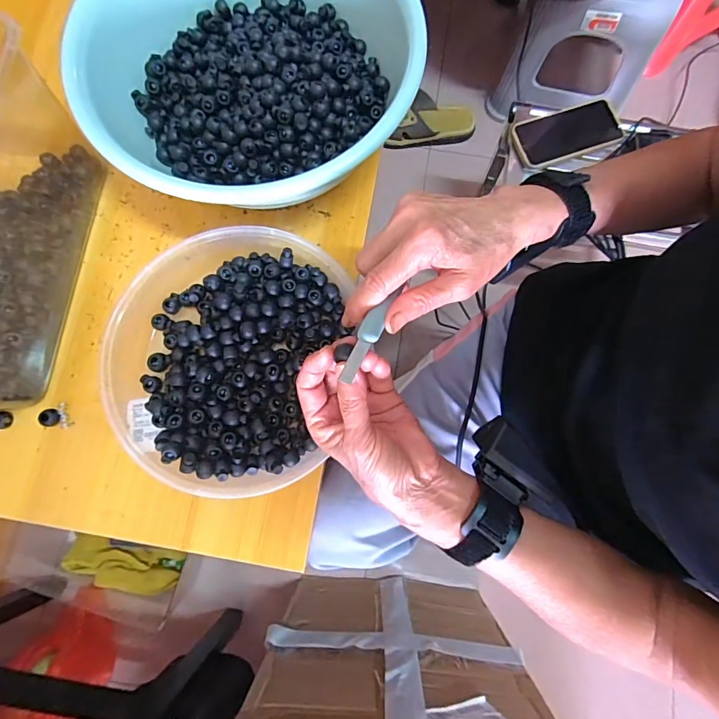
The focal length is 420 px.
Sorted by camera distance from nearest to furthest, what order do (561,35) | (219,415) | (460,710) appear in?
(219,415)
(460,710)
(561,35)

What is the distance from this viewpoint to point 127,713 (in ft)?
1.866

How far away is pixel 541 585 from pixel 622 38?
951 mm

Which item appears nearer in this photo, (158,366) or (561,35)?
(158,366)

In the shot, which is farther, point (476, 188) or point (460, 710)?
point (476, 188)

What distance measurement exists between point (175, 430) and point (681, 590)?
0.396 metres

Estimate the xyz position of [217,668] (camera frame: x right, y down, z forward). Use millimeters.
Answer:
(-212, 463, 674)

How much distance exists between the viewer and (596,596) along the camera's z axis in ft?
0.926

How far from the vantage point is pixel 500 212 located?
0.270 m

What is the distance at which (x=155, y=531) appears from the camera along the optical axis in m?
0.379

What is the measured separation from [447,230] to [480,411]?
0.727 feet

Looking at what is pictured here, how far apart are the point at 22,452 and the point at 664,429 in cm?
50.1

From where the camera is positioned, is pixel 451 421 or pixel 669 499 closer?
pixel 669 499

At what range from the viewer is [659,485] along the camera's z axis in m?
0.247

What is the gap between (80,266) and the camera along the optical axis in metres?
0.418

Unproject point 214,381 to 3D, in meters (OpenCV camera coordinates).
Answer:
(-0.127, 0.017, 0.380)

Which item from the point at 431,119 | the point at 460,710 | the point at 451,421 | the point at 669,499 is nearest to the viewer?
the point at 669,499

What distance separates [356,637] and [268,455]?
410 millimetres

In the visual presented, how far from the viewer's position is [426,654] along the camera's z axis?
0.577 m

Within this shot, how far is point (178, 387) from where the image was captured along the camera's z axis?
14.76 inches

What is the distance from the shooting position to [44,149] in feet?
1.473

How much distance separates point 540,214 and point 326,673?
0.570 m

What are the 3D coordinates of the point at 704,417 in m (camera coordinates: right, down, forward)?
(0.171, 0.028, 0.202)
